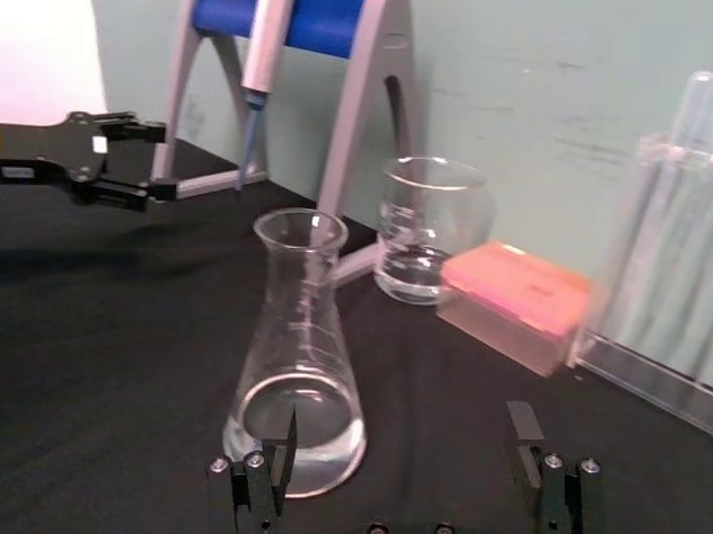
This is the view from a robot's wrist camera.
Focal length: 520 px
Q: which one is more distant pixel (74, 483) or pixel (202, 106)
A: Pixel (202, 106).
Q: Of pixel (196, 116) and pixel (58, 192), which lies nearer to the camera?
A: Pixel (58, 192).
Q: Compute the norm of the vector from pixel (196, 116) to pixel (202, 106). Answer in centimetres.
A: 2.7 cm.
